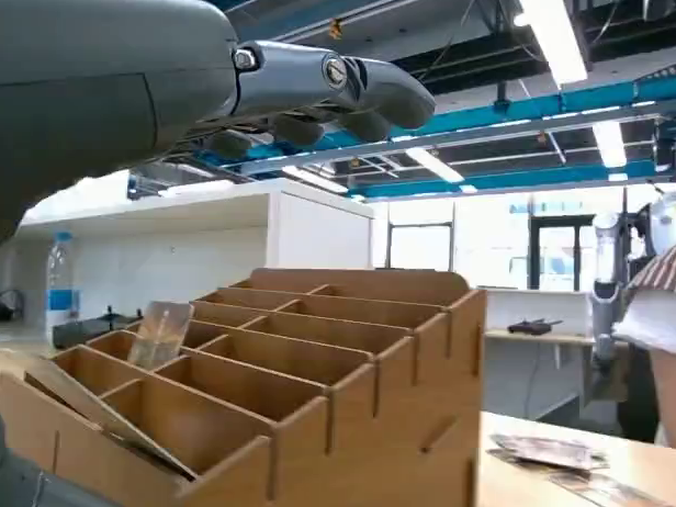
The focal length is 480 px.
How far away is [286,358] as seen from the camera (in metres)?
0.219

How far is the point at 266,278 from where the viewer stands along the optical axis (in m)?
0.354

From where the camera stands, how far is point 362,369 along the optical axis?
0.570 feet

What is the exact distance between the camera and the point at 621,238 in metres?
1.843

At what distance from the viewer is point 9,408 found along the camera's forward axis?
0.753 feet

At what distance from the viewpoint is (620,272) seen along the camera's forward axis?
1791mm

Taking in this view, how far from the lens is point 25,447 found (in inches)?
8.23

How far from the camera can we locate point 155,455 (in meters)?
0.142

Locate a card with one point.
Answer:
[161,331]
